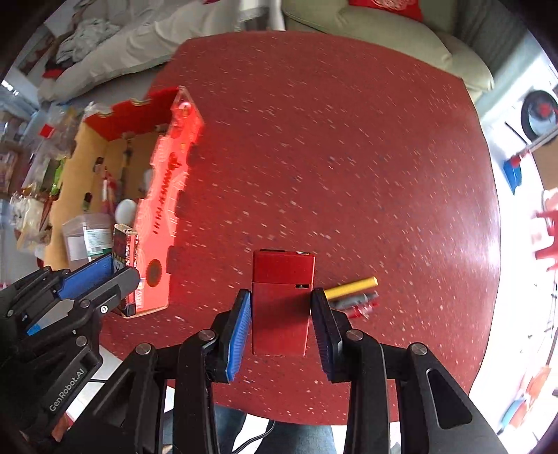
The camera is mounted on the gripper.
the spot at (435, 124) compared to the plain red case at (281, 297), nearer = the plain red case at (281, 297)
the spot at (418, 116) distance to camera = 27.6 centimeters
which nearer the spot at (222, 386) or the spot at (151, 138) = the spot at (222, 386)
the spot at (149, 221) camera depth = 20.2 centimeters
